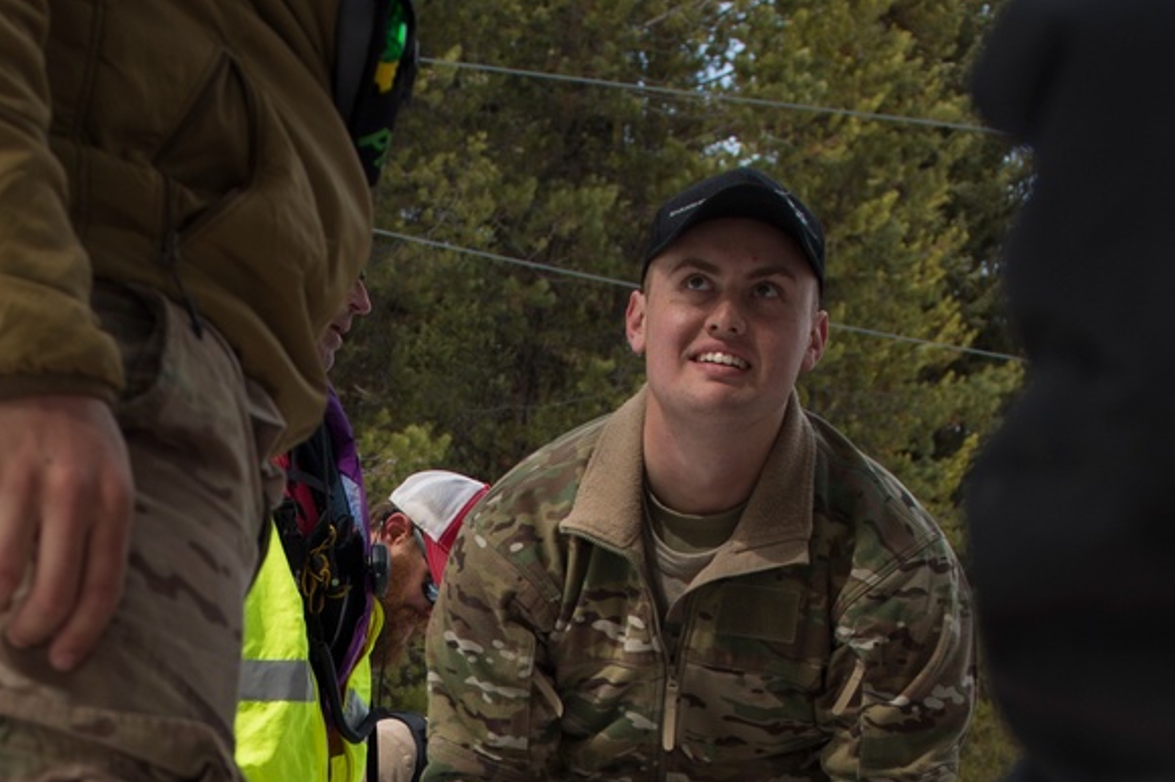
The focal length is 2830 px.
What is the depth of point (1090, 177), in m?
1.437
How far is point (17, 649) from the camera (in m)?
1.836
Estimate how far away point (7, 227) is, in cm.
182.9
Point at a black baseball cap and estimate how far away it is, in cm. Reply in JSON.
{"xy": [738, 205], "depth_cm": 325.6}
